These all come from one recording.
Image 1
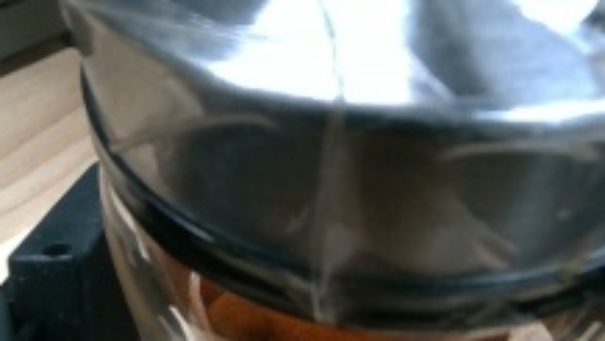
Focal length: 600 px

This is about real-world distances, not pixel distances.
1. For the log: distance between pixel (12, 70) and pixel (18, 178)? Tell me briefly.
Straight-line distance, pixel (12, 70) to pixel (18, 178): 2.1 inches.
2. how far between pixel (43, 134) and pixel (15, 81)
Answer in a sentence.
The distance separating pixel (43, 134) and pixel (15, 81) is roughly 1.2 inches.
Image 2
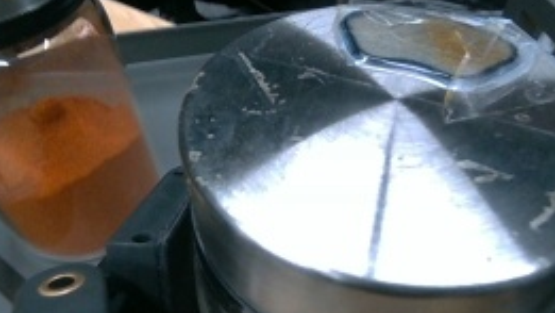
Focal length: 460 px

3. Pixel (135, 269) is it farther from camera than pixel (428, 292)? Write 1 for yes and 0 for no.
1
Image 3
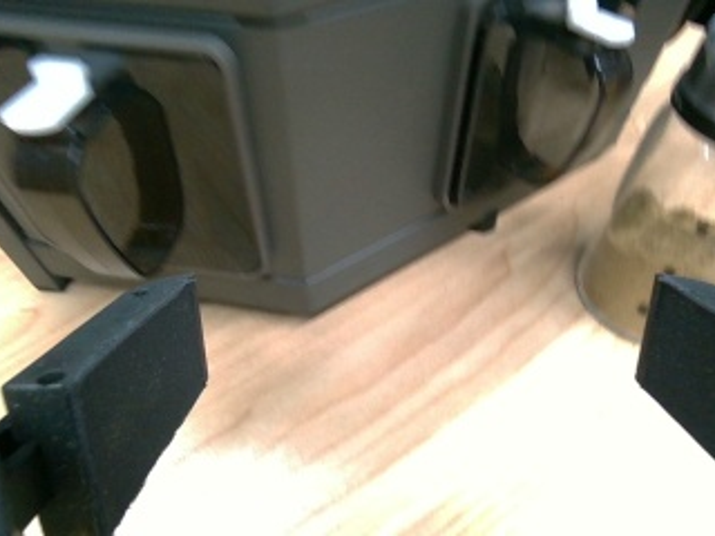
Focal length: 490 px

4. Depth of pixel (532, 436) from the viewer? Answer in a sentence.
The distance from the camera to pixel (532, 436) is 6.4 inches.
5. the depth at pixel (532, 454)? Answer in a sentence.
Pixel (532, 454) has a depth from the camera of 6.3 inches.
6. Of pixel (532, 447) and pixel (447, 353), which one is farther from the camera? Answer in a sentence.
Between pixel (447, 353) and pixel (532, 447), the one lying at greater depth is pixel (447, 353).
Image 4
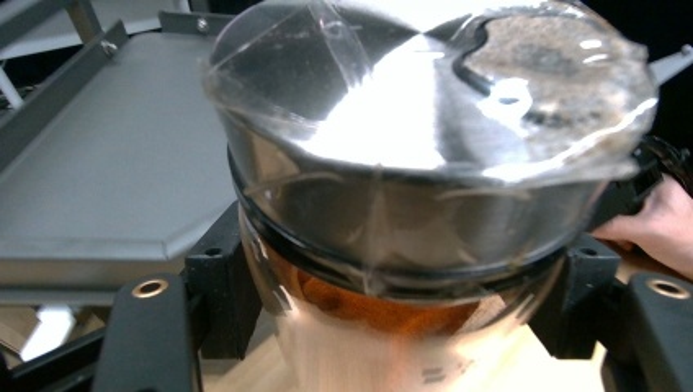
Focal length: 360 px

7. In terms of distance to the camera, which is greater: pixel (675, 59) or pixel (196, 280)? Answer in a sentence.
Given pixel (675, 59) and pixel (196, 280), the farther one from the lens is pixel (675, 59).
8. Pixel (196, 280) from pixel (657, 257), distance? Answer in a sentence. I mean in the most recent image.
distance from pixel (196, 280) to pixel (657, 257) is roughly 13.6 inches
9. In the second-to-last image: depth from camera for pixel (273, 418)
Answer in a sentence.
The distance between the lens and pixel (273, 418) is 6.6 inches.
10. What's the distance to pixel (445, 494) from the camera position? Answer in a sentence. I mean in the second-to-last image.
The z-distance from the camera to pixel (445, 494) is 5.9 inches.
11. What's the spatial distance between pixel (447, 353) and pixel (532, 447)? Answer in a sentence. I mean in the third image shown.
Between pixel (447, 353) and pixel (532, 447), the distance is 1.7 inches.
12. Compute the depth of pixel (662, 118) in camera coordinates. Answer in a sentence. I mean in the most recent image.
In camera coordinates, pixel (662, 118) has a depth of 12.7 inches.
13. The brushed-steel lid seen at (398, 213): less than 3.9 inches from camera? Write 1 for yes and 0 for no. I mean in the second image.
1
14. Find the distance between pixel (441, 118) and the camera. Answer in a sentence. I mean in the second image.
Pixel (441, 118) has a depth from the camera of 2.5 inches.
